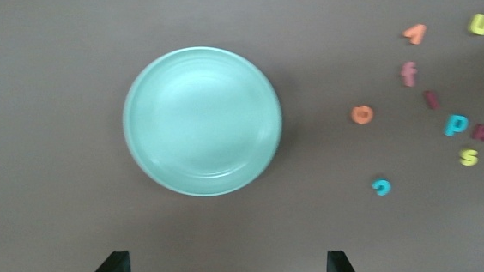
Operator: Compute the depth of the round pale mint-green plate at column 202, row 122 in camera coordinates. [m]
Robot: 0.444
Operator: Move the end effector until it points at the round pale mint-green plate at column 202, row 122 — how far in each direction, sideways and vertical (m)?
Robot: 0.054 to the left; 0.051 up
